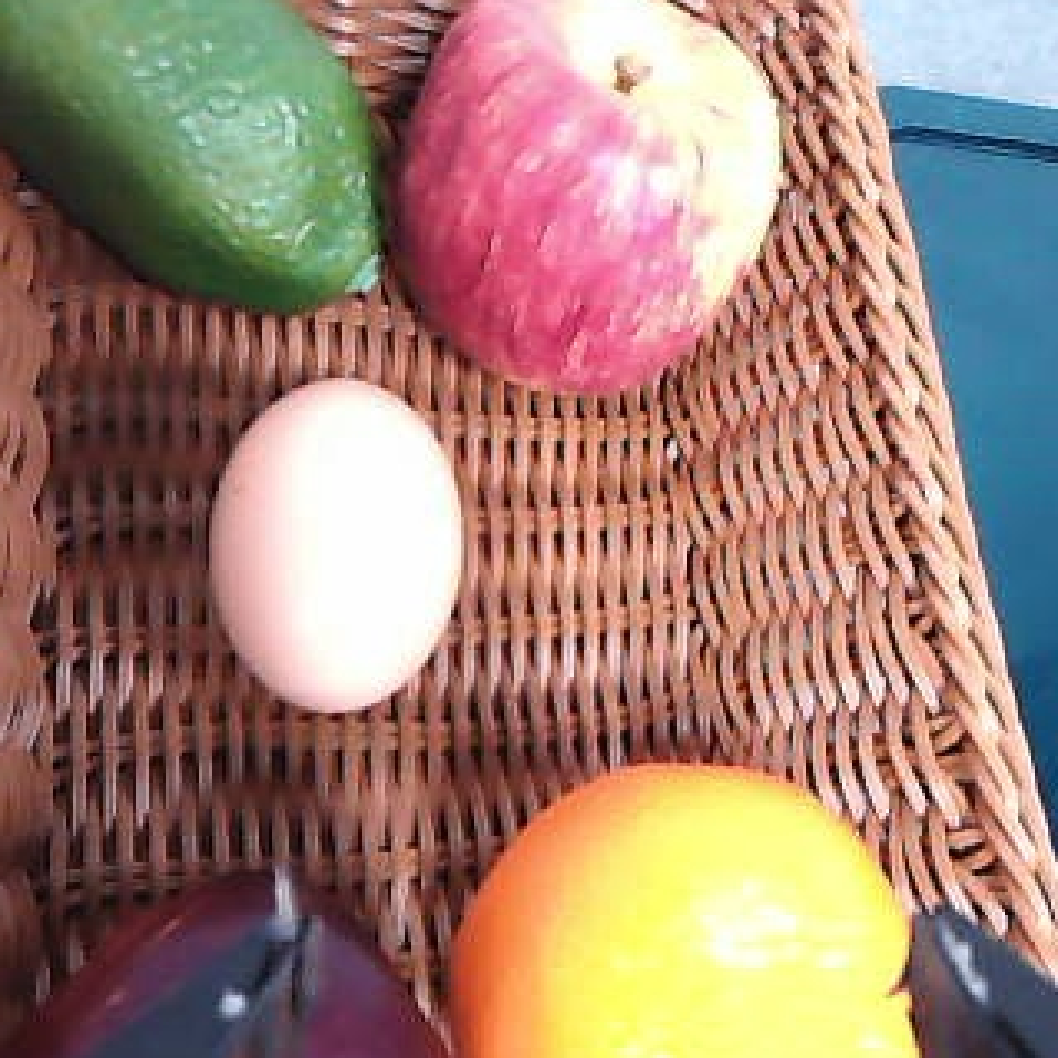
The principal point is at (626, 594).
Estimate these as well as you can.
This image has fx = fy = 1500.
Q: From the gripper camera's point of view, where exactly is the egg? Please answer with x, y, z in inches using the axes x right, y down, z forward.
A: (-1.9, -0.4, 9.9)
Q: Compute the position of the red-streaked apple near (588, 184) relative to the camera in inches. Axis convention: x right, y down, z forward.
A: (-0.3, -2.8, 10.2)
